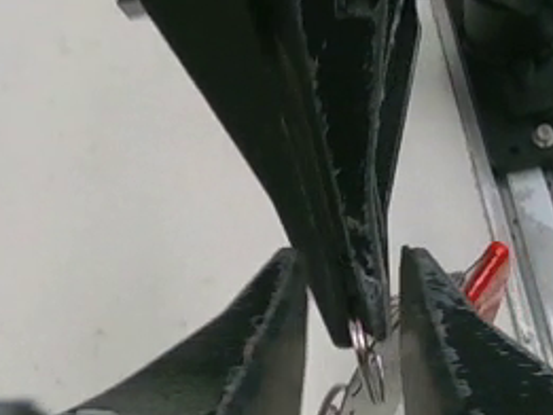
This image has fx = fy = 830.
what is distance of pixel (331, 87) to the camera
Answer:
14.6 centimetres
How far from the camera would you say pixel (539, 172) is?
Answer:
49.3 centimetres
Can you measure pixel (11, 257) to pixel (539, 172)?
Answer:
32.9 centimetres
